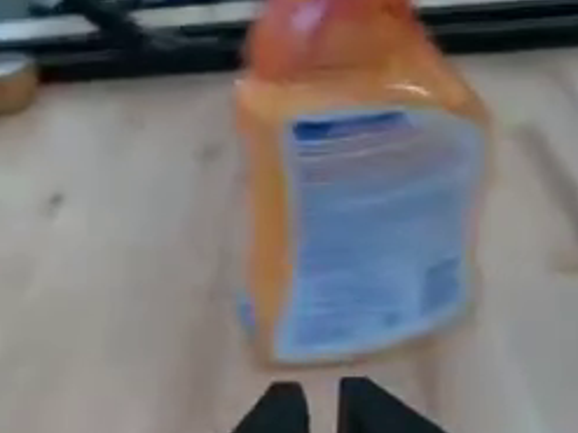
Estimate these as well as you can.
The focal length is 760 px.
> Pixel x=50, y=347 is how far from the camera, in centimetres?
39.9 centimetres
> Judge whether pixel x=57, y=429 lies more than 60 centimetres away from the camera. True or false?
false
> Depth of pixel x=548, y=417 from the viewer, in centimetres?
33.7 centimetres
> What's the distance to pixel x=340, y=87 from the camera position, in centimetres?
31.4 centimetres
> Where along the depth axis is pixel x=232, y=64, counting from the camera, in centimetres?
69.6 centimetres
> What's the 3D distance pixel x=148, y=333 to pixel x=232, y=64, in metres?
0.353 metres
